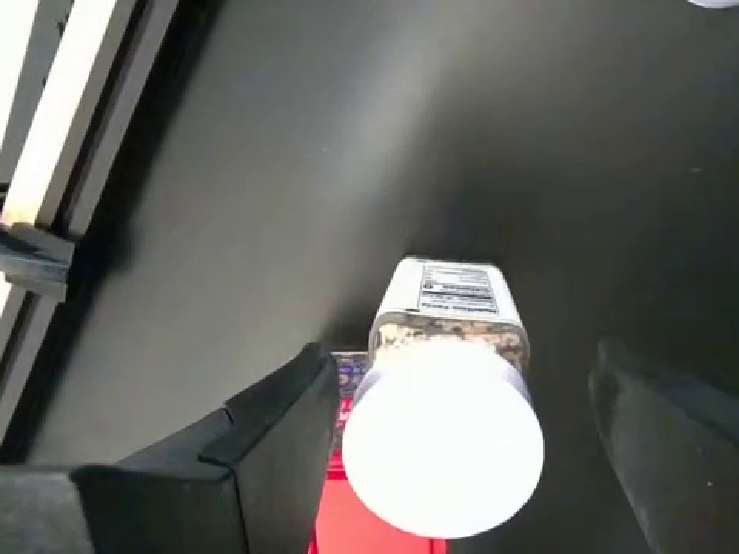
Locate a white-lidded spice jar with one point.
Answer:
[444,439]

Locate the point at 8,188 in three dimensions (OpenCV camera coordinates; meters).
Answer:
(-0.147, -0.036, 0.218)

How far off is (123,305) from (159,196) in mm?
55

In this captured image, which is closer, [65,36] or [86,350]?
[65,36]

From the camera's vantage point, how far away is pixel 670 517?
73mm

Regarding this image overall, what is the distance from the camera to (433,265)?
0.612ft

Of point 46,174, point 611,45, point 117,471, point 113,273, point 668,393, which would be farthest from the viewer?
point 113,273

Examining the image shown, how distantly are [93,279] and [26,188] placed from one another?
0.148ft

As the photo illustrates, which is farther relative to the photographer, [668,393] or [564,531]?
[564,531]

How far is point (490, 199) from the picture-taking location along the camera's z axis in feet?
0.650

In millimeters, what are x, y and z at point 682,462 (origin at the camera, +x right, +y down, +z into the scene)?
(47, 28, 69)

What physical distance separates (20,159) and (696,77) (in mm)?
261

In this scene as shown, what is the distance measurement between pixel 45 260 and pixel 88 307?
36 millimetres

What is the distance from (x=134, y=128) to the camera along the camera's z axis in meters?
0.213

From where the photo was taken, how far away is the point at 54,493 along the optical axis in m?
0.038

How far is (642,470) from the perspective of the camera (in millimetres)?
80

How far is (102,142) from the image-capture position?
8.21 inches

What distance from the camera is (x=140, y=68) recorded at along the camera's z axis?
197mm
